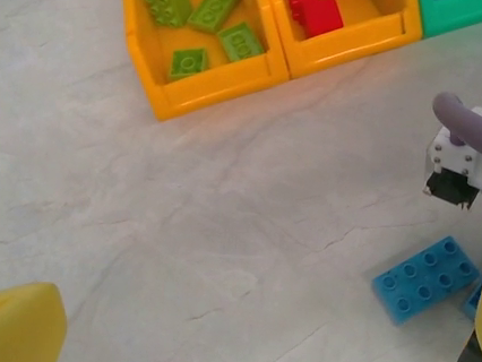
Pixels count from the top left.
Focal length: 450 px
Is the blue brick at pixel x=429, y=277's pixel column index in the image higher than the lime brick at pixel x=221, y=0's? Format: JSON
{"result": "yes"}
Would pushing the blue brick at pixel x=429, y=277 to the right, as seen from the camera, move it toward the lime brick at pixel x=221, y=0? Format: JSON
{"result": "no"}
Advising a photographer using on-camera flash on two matching objects: which risks being overexposed, the lime brick at pixel x=221, y=0 or the blue brick at pixel x=429, y=277? Format: JSON
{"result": "the blue brick"}
